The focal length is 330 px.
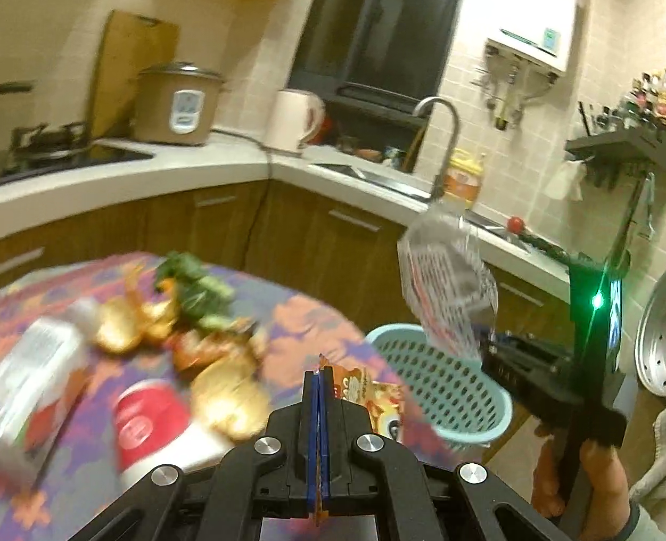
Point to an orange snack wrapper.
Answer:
(368, 399)

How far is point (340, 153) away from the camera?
1415mm

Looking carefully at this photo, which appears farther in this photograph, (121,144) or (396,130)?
(396,130)

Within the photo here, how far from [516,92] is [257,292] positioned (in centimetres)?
128.0

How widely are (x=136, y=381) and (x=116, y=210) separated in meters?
0.360

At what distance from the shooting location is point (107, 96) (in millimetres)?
745

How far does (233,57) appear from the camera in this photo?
3.816 ft

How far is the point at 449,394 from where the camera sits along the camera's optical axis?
583 millimetres

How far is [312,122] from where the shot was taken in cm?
105.8

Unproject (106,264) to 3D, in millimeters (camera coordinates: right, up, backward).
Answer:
(-320, 15, -385)

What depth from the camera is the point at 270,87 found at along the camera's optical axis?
1303 mm

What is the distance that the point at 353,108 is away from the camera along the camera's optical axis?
137.7 cm

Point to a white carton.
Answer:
(22, 373)

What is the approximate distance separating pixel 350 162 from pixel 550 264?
882 mm

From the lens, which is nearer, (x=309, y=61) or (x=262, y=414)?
(x=262, y=414)

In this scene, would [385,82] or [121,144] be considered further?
[385,82]

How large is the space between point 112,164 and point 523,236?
122.5 cm

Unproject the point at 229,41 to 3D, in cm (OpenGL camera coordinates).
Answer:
(-44.0, 103.0, -113.9)

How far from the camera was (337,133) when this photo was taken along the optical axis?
1.446 meters
